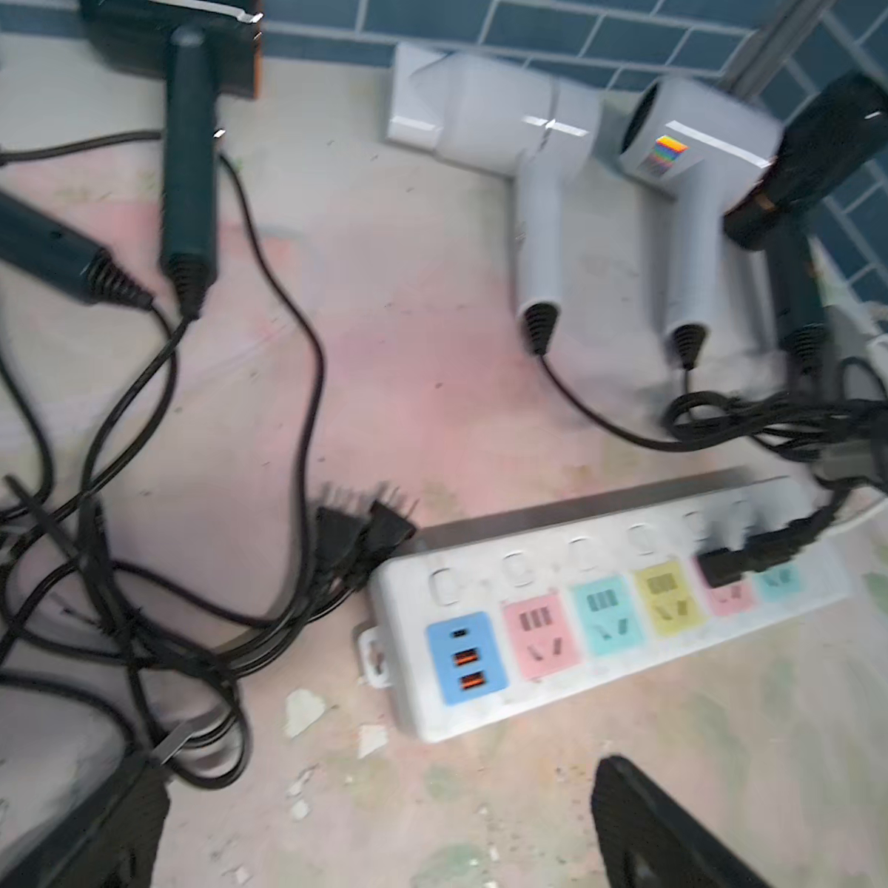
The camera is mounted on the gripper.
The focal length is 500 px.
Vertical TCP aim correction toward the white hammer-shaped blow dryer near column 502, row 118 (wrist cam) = Up
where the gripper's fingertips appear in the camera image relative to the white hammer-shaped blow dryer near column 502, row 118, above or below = Below
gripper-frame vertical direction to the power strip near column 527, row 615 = Down
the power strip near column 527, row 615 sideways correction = Right by 7.2 centimetres
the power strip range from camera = 24.3 centimetres
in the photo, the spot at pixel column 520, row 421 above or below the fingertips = Above
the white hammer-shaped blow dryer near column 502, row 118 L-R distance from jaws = Right by 9.0 centimetres
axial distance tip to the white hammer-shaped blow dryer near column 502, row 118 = 37.4 centimetres
